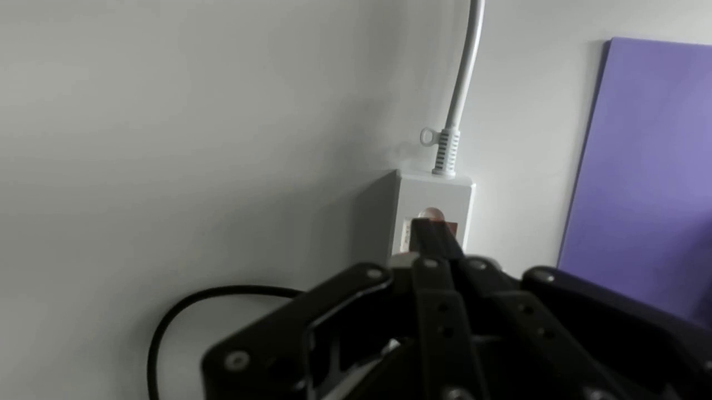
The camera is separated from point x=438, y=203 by twenty-five centimetres.
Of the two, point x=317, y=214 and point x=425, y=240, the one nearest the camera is point x=425, y=240.
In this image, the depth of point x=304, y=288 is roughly thirty-two centimetres.
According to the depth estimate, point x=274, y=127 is twenty-nine centimetres from the camera.
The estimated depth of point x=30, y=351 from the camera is thirty-five centimetres.
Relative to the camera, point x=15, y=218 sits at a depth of thirty-three centimetres.
